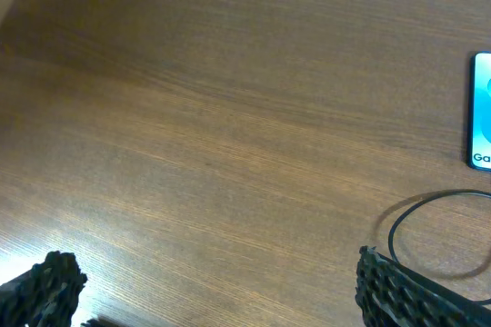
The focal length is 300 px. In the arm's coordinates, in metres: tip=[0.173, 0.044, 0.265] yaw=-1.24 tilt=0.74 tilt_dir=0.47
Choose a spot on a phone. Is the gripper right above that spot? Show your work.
Phone: at (489, 110)
Going straight down, the gripper lands at: (248, 252)
Offset right in the image ≈ 0.296 m
Offset up in the image ≈ 0.166 m
Image right, in the arm's axes = (cos(yaw), sin(yaw)) = (cos(-1.24), sin(-1.24)) = (0.325, -0.946)
Image up, in the arm's axes = (-sin(yaw), cos(yaw)) = (0.946, 0.325)
Move = offset right × image right + offset up × image up = 0.296 × (0.325, -0.946) + 0.166 × (0.946, 0.325) = (0.253, -0.226) m
Target = tip + move = (0.173, 0.044) + (0.253, -0.226) = (0.426, -0.182) m
Distance to move = √(0.253² + (-0.226)²) = 0.339 m
Lined up (within 0.02 m)? 0.339 ≥ 0.02, so no
